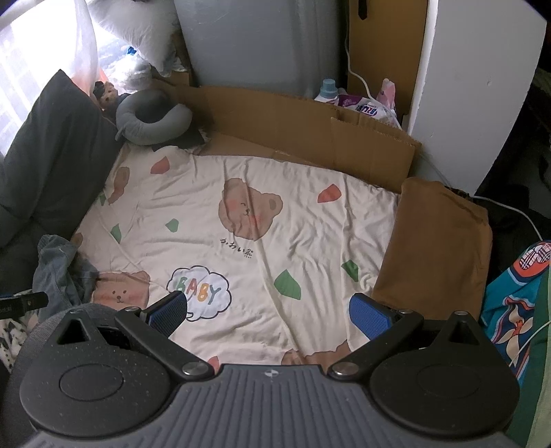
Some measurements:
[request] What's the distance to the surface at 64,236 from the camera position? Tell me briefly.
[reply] The distance between the lens and the surface at 64,236 is 0.69 m.
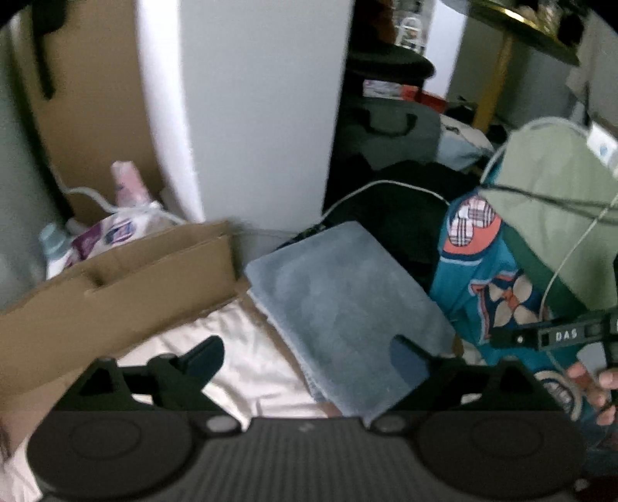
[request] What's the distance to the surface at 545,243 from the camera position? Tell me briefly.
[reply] The distance between the lens and the surface at 545,243 is 0.27 m.
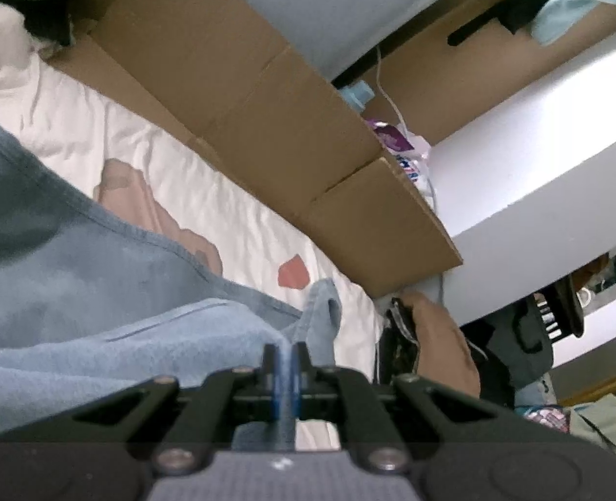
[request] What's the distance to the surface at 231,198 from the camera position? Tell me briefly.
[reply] The distance between the lens and the surface at 231,198 is 0.47 m.
